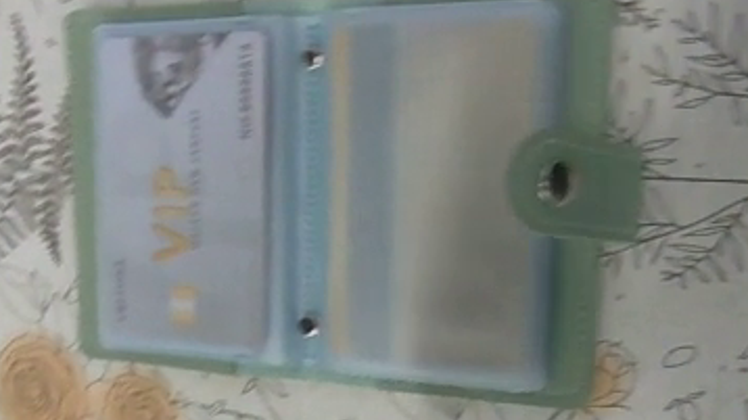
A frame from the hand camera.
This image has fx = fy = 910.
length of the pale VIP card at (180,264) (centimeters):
9.0
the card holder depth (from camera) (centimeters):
23.3
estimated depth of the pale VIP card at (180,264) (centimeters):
25.7
